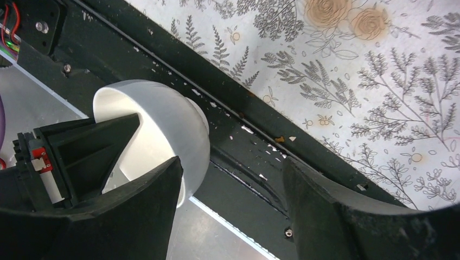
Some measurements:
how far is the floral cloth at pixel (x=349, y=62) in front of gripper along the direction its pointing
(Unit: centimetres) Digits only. 11.4
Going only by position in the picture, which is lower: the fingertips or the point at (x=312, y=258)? the point at (x=312, y=258)
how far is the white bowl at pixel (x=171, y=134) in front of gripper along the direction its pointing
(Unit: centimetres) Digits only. 2.3
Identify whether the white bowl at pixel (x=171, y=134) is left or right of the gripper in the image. left
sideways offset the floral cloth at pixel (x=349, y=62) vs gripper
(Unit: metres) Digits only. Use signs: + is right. +0.113
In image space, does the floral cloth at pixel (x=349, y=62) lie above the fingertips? yes
